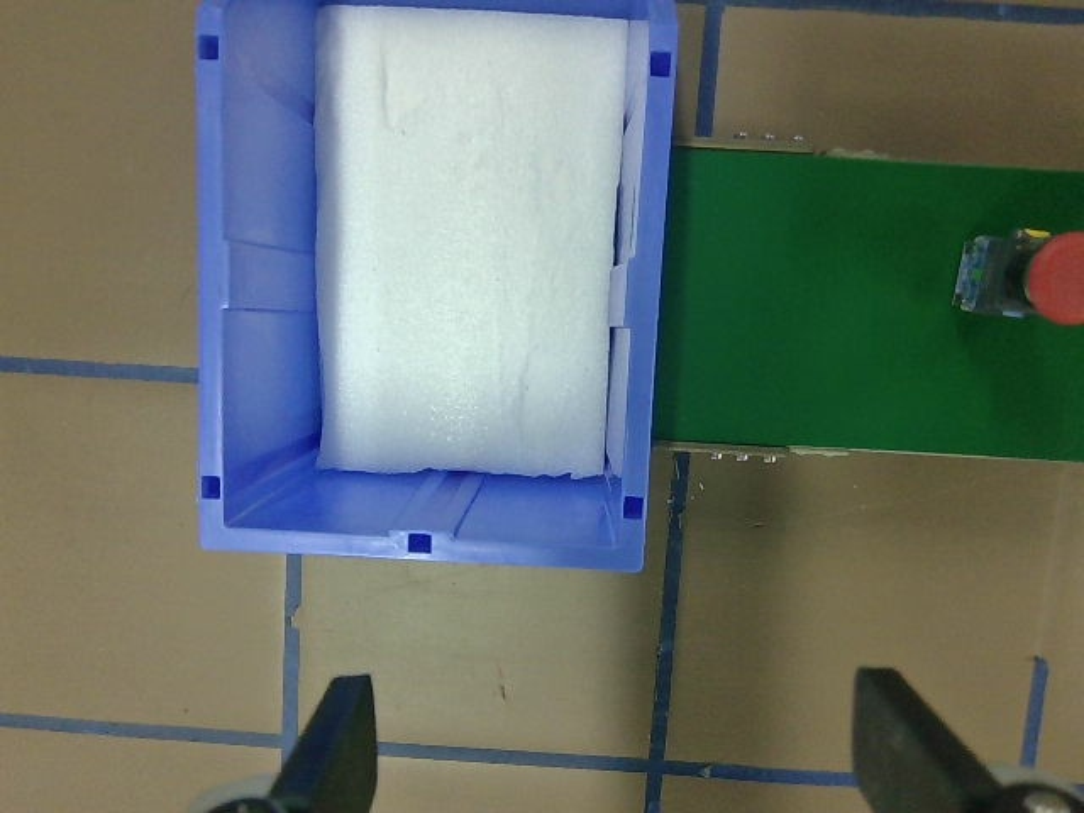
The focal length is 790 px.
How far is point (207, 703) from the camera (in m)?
0.507
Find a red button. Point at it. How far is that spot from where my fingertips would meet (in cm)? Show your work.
Where the fingertips would meet: pixel (607, 691), depth ≈ 16.0 cm
Red button: pixel (1042, 278), depth ≈ 32.1 cm
Ahead = object depth - fingertip depth = 32.1 - 16.0 = 16.1 cm
Right of the fingertips ≈ 19.1 cm
Down from the fingertips ≈ -11.1 cm
Straight-line distance = √(ahead² + right² + down²) = √(16.1² + 19.1² + (-11.1)²) = 27.3 cm
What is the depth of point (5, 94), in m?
0.464
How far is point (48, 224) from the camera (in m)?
0.472
